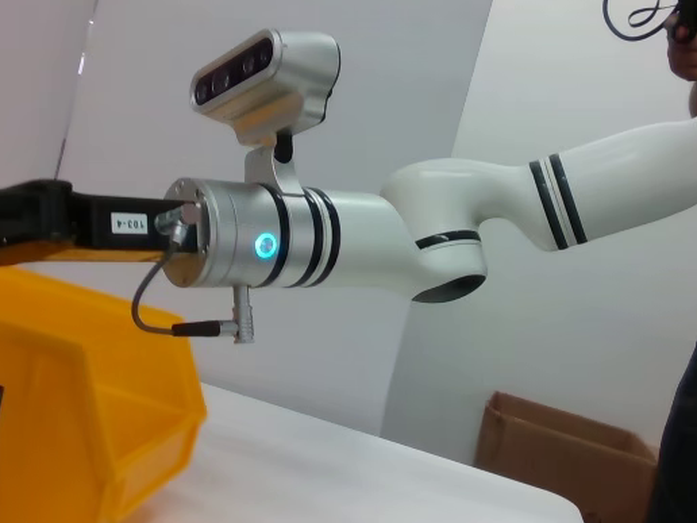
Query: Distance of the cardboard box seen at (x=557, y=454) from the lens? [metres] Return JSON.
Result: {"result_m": 2.36}
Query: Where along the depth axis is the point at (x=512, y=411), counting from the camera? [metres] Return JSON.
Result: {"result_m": 2.64}
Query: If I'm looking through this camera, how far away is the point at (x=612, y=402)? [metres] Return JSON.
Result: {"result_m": 2.65}
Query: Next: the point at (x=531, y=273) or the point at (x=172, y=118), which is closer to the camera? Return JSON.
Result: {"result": "point at (x=172, y=118)"}
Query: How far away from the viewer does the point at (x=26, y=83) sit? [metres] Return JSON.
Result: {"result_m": 0.78}
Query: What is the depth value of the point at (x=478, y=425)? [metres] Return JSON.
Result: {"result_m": 2.67}
